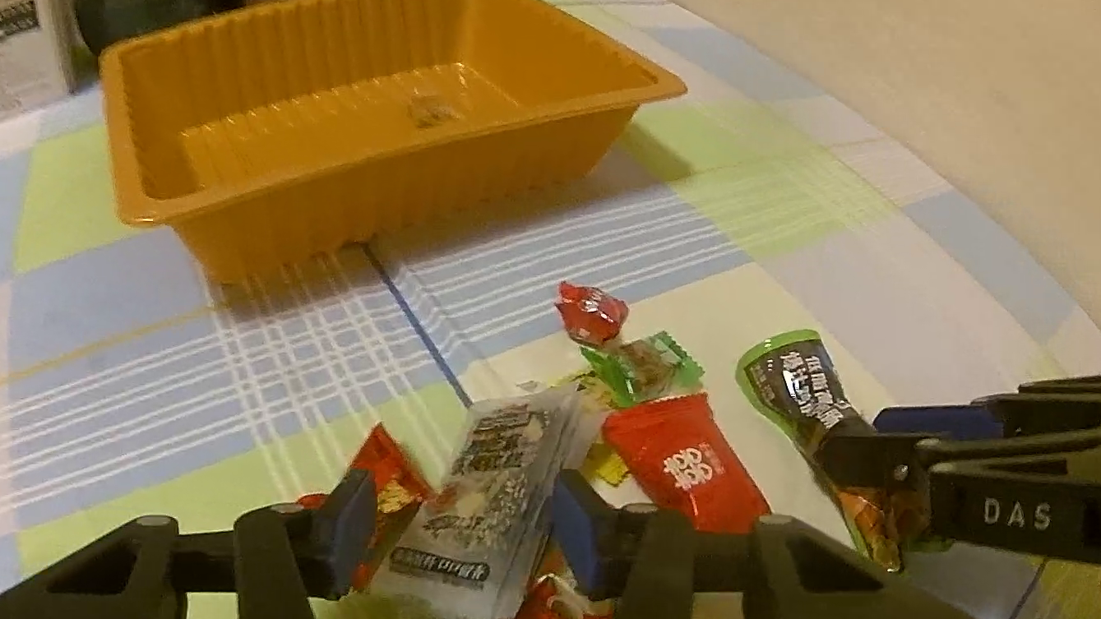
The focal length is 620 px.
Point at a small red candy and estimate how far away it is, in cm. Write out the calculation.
Location: (589, 313)
Edges: (556, 308), (624, 323)
Span in pixels = sqrt((624 - 556)**2 + (323 - 308)**2) = 70 px
Actual span ~ 3.0 cm
Distance = focal length * actual span / span in pixels = 620 * 3.0 / 70 = 26.6 cm
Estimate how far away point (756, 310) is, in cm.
26.9
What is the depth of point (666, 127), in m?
0.38
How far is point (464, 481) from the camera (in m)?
0.18
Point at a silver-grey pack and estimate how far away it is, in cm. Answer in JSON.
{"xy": [495, 495], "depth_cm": 16.4}
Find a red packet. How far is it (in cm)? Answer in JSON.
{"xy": [684, 468], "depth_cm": 18.2}
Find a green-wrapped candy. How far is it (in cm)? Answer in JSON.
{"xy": [639, 366], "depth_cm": 22.2}
